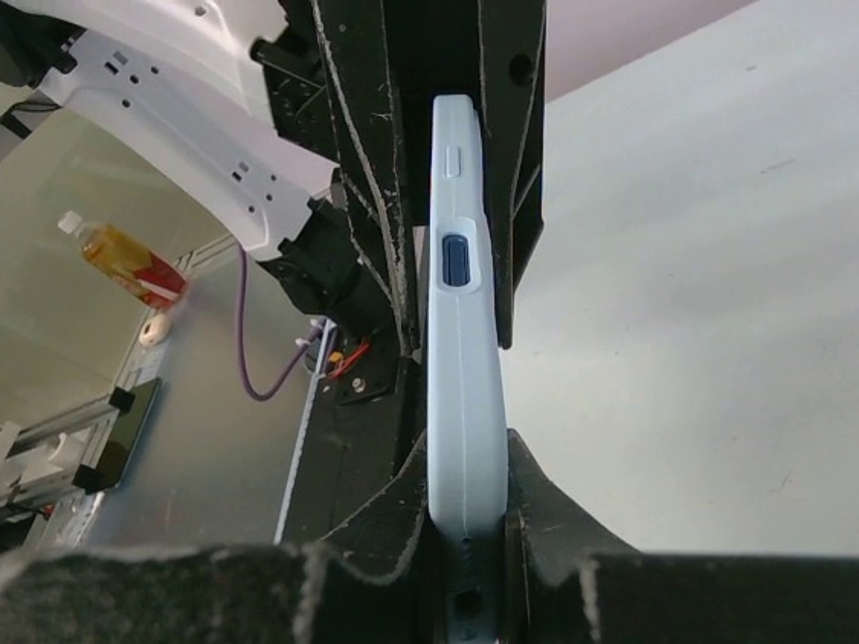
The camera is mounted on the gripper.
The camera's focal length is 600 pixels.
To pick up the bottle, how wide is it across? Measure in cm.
6

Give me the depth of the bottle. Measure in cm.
86

